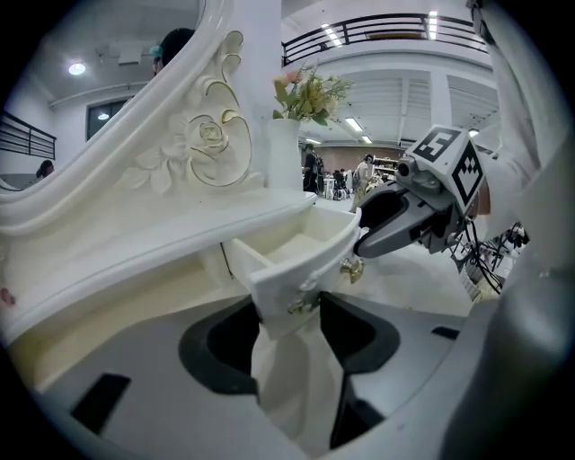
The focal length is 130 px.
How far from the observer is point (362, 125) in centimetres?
325.0

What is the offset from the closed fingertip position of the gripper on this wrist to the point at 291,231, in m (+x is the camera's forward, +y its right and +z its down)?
(0.066, -0.003, -0.050)

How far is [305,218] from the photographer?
171mm

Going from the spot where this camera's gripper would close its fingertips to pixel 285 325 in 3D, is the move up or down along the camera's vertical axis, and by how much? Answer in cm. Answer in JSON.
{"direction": "down", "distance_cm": 2.4}

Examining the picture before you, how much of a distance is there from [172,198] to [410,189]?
32.2 centimetres

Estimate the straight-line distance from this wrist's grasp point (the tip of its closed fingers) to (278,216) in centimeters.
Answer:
7.6

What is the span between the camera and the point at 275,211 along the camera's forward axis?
0.464 feet

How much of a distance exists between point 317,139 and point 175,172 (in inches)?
203.75

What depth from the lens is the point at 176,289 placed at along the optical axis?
14.7 centimetres

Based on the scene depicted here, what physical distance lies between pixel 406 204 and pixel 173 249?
9.03 inches

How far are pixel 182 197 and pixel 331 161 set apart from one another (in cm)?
520.0

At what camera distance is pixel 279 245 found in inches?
6.75

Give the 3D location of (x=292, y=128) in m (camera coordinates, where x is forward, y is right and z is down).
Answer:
(0.244, 0.010, -0.211)

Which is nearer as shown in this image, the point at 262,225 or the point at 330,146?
the point at 262,225

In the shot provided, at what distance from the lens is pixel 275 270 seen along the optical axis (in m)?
0.072

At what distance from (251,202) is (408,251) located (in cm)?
30.9

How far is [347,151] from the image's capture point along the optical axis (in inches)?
165.35

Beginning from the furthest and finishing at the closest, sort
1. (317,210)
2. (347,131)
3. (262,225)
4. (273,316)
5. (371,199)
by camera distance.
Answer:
(347,131) > (371,199) > (317,210) > (262,225) > (273,316)

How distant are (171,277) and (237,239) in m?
0.161

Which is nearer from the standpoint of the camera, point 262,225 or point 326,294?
point 326,294

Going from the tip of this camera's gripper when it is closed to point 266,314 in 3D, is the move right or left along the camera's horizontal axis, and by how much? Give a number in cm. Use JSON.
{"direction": "left", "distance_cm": 2.2}

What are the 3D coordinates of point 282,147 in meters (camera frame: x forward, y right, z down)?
(0.263, -0.011, -0.174)

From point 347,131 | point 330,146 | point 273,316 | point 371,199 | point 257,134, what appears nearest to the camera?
point 273,316

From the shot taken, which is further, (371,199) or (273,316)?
(371,199)

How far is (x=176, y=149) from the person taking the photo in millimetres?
139

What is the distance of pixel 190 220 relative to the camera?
0.394ft

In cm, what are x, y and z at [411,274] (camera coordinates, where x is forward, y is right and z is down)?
(16.6, 19.7, 7.3)
